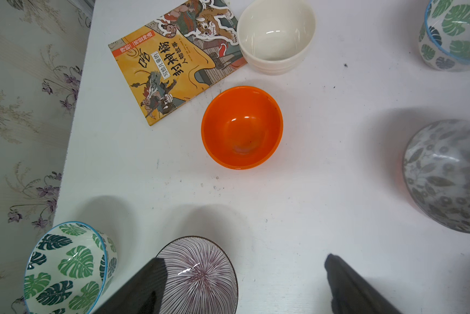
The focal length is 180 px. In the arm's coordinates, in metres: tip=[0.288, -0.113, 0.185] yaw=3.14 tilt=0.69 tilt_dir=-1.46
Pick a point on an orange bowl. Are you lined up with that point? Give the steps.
Orange bowl: pixel (241, 130)
Where the gripper would land if lowered straight down: (258, 225)
Offset right in the image ≈ -0.023 m
Offset up in the image ≈ 0.132 m
Image right, in the arm's axes = (cos(yaw), sin(yaw)) = (cos(3.14), sin(3.14)) = (-1.000, 0.002)
Image up, in the arm's axes = (-sin(yaw), cos(yaw)) = (-0.002, -1.000)
Move = offset right * image right + offset up * image up = -0.023 * (-1.000, 0.002) + 0.132 * (-0.002, -1.000) = (0.023, -0.132) m
Target = tip + move = (0.288, -0.113) + (0.023, -0.132) = (0.311, -0.245) m
Length of the move = sqrt(0.023^2 + (-0.132)^2) = 0.134 m
Lined up (within 0.02 m)? 0.134 >= 0.02, so no
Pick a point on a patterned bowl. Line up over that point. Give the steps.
Patterned bowl: pixel (457, 158)
Where the gripper would land if lowered straight down: (258, 225)
Offset right in the image ≈ 0.260 m
Offset up in the image ≈ 0.082 m
Image right, in the arm's axes = (cos(yaw), sin(yaw)) = (cos(3.14), sin(3.14)) = (-1.000, 0.002)
Image up, in the arm's axes = (-sin(yaw), cos(yaw)) = (-0.002, -1.000)
Move = offset right * image right + offset up * image up = 0.260 * (-1.000, 0.002) + 0.082 * (-0.002, -1.000) = (-0.260, -0.081) m
Target = tip + move = (0.288, -0.113) + (-0.260, -0.081) = (0.028, -0.194) m
Length of the move = sqrt((-0.260)^2 + (-0.081)^2) = 0.272 m
Lined up to begin with (within 0.02 m)? 0.272 >= 0.02, so no
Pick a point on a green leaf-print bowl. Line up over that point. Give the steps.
Green leaf-print bowl: pixel (72, 261)
Where the gripper would land if lowered straight down: (258, 225)
Offset right in the image ≈ -0.288 m
Offset up in the image ≈ -0.050 m
Image right, in the arm's axes = (cos(yaw), sin(yaw)) = (cos(3.14), sin(3.14)) = (-1.000, 0.002)
Image up, in the arm's axes = (-sin(yaw), cos(yaw)) = (-0.002, -1.000)
Move = offset right * image right + offset up * image up = -0.288 * (-1.000, 0.002) + (-0.050) * (-0.002, -1.000) = (0.288, 0.049) m
Target = tip + move = (0.288, -0.113) + (0.288, 0.049) = (0.576, -0.064) m
Length of the move = sqrt(0.288^2 + 0.049^2) = 0.292 m
Lined up to begin with (within 0.02 m)? 0.292 >= 0.02, so no
